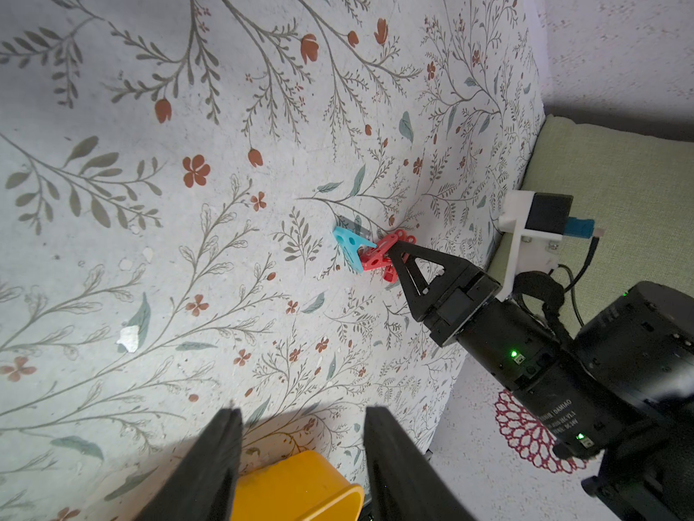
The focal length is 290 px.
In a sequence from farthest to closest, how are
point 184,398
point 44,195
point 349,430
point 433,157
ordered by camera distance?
point 349,430
point 433,157
point 184,398
point 44,195

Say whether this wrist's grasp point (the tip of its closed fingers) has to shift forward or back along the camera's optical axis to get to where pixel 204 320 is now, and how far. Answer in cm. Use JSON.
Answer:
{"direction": "forward", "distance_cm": 9.0}

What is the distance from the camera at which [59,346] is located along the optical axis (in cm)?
12.9

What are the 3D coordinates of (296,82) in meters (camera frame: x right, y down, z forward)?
(-0.034, -0.108, 0.185)

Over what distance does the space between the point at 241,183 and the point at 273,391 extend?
0.176 m

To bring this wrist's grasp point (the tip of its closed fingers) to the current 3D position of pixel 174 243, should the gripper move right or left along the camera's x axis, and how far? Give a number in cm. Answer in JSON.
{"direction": "left", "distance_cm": 8.8}

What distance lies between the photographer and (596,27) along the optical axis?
0.436 m

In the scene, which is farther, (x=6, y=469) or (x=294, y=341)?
(x=294, y=341)

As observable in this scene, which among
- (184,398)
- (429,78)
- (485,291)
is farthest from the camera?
(429,78)

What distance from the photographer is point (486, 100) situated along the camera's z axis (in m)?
0.389

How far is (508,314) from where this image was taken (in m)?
0.261

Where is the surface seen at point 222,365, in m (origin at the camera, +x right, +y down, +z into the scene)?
(-0.094, 0.073, 0.207)

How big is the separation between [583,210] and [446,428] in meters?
0.557

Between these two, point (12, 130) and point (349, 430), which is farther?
point (349, 430)

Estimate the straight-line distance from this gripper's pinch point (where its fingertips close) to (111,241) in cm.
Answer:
12.8

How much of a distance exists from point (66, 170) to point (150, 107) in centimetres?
4.6

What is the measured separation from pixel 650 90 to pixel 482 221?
30.5 cm

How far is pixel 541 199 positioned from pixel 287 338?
243mm

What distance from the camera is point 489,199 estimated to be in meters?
0.509

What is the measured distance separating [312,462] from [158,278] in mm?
252

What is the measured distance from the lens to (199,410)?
0.204m

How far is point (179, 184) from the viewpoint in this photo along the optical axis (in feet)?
0.491

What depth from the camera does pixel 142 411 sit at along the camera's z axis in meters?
0.171

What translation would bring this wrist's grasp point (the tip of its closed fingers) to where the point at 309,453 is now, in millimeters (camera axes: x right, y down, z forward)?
(-31, 151, 226)

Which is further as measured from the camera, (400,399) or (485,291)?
(400,399)

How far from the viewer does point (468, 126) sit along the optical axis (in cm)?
37.7

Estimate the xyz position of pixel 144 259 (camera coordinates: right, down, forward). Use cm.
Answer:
(-11.2, 0.0, 14.7)
